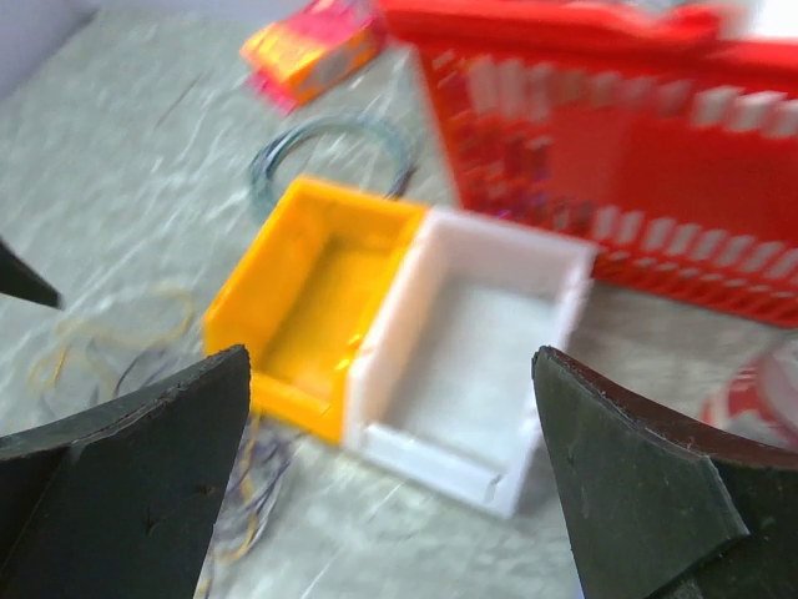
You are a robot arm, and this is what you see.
Along the gripper's pointing direction, how far is the fingertip plane from the yellow bin at (301, 300)? Give it in cm. Number only.

19.4

Estimate how much forward motion is left before the fingertips draw level with the translucent white bin at (486, 290). Give it in cm. Number only.

18.7

which way to nudge the arm for the translucent white bin at (486, 290), left or right

right

left/right distance from the fingertips to the yellow bin at (301, 300)
Give it in cm.

left 9.1

